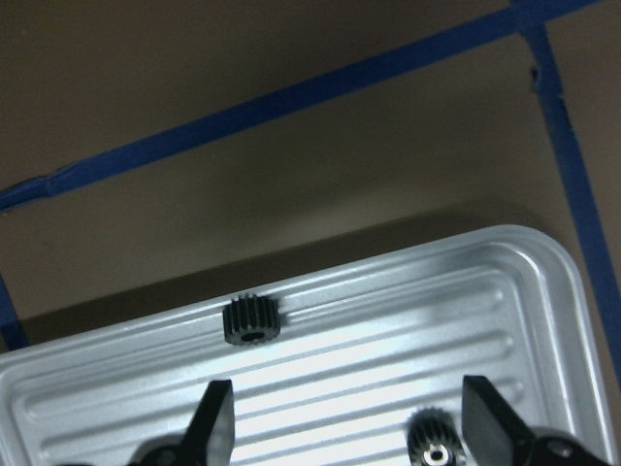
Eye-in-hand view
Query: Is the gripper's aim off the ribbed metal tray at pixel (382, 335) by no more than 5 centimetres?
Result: yes
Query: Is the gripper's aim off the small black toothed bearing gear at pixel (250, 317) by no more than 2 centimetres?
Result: no
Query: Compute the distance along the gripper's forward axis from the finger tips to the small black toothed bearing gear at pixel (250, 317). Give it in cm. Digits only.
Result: 1.2
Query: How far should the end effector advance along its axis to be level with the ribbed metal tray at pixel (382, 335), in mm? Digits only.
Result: 22
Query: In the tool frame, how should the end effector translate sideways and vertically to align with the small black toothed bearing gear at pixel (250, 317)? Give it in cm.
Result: 3.5 left, 2.5 up
